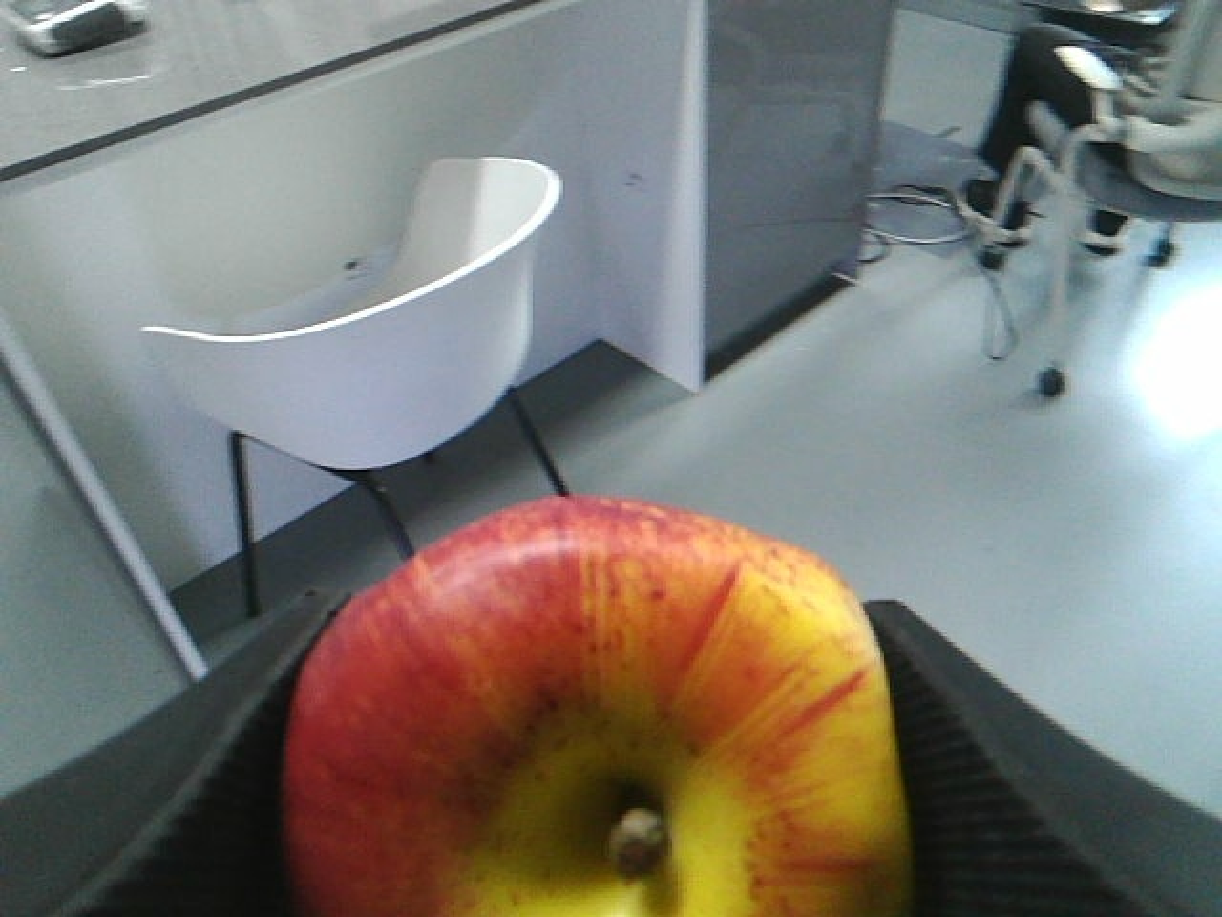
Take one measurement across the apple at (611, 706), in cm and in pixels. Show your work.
Actual span ≈ 6.0 cm
Opposite edges: (293, 706), (888, 706)
Apparent span = 888 - 293 = 595 px
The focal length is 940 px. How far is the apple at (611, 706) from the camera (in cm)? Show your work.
Depth = focal length × actual span / apparent span = 940 × 6.0 / 595 = 9.5 cm
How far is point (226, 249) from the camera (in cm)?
149.5
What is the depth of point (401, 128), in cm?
161.2
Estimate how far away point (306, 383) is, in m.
1.100
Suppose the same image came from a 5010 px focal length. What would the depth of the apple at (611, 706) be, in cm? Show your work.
Depth = focal length × actual span / apparent span = 5010 × 6.0 / 595 = 50.5 cm
